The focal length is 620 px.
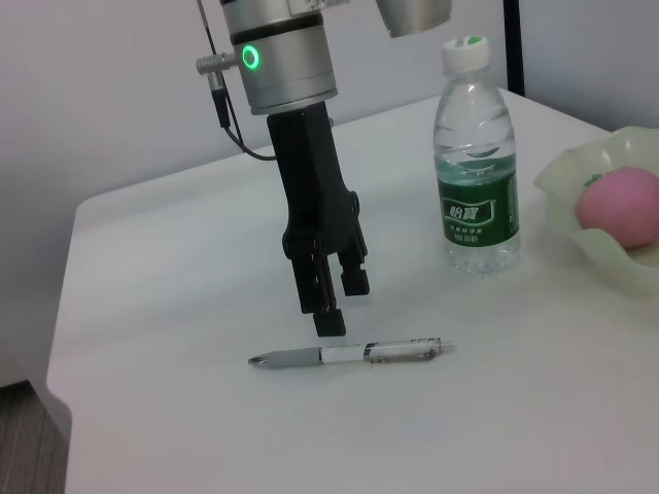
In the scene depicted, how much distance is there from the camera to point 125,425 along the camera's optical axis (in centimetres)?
42.9

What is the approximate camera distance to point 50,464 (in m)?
1.36

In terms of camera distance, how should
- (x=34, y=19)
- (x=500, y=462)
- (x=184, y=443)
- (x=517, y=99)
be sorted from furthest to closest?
(x=517, y=99) > (x=34, y=19) > (x=184, y=443) > (x=500, y=462)

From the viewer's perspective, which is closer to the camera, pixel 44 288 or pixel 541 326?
pixel 541 326

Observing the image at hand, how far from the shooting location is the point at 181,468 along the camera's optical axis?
385 mm

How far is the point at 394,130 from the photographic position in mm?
823

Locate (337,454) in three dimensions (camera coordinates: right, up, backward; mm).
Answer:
(0, -122, -370)

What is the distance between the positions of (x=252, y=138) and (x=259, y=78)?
52.6 centimetres

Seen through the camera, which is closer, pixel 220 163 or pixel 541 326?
pixel 541 326

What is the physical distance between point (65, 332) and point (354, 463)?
31.1 centimetres

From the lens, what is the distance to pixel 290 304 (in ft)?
1.70

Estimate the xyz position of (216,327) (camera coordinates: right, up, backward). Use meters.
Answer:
(-0.098, -0.065, -0.509)

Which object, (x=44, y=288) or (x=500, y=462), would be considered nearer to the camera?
(x=500, y=462)

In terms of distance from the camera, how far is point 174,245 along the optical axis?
654 millimetres

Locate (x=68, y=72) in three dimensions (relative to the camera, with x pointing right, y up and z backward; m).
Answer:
(-0.322, 0.211, -0.755)

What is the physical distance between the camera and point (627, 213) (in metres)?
0.46

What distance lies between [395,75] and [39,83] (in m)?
0.46

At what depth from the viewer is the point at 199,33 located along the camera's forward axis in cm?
79.2

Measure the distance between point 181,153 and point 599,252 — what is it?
59.0 cm

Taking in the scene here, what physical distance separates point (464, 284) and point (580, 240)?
0.316 feet

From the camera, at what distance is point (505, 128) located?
0.44 metres

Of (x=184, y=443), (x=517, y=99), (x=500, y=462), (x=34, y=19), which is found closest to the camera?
(x=500, y=462)

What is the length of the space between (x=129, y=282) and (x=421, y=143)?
38.0 cm
